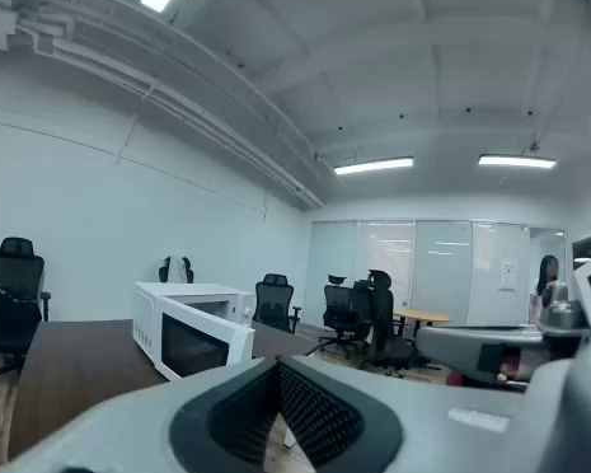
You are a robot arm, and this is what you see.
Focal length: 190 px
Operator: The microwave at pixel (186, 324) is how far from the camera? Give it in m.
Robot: 0.396 meters
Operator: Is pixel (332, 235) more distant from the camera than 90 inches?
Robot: yes
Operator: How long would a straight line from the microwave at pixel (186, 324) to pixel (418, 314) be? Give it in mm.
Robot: 3043 millimeters
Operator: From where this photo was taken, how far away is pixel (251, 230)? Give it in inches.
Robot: 127.6 inches
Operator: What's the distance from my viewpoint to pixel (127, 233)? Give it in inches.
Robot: 64.2 inches
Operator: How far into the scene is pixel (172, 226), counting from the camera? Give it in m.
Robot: 2.086 meters
